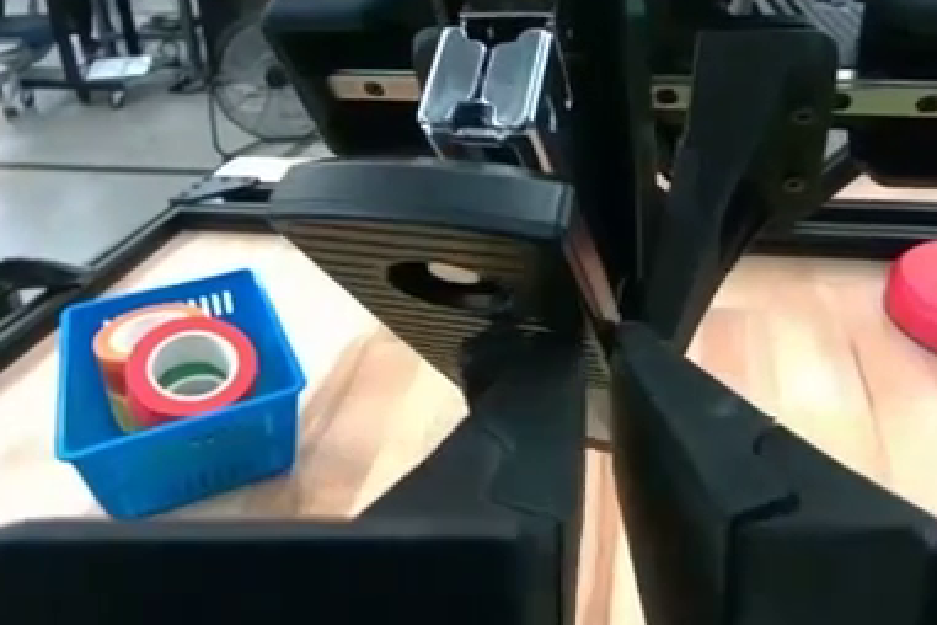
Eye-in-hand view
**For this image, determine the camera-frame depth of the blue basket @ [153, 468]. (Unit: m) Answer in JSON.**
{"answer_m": 0.385}

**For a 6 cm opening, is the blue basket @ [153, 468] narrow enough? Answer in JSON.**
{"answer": false}

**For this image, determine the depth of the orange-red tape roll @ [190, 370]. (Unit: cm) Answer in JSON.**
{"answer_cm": 43.0}

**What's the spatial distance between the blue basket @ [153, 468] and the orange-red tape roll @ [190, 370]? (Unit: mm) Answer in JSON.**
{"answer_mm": 60}

